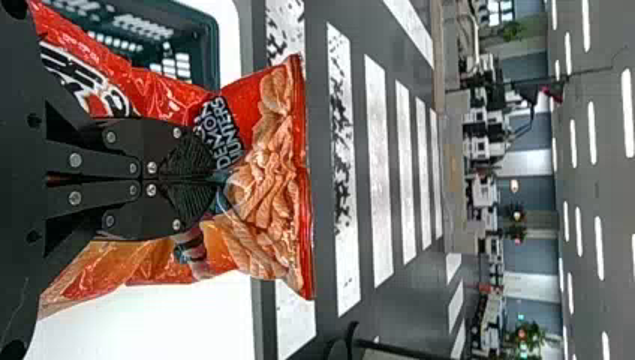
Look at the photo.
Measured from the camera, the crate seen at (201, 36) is 1.2 feet away.
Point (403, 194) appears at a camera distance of 13.1 feet.
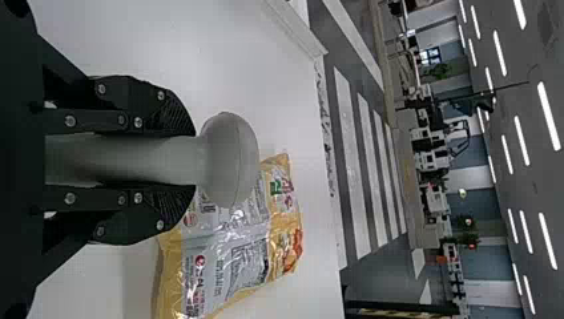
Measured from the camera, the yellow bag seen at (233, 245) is 1.0 feet away.
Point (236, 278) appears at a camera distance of 1.0 feet.
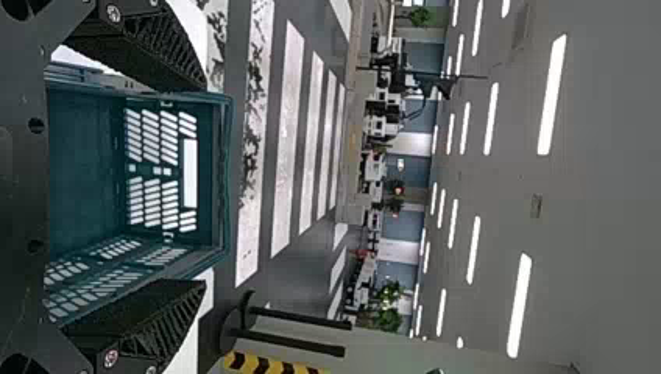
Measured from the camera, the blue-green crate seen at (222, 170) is 1.3 feet away.
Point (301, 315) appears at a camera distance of 9.2 feet.
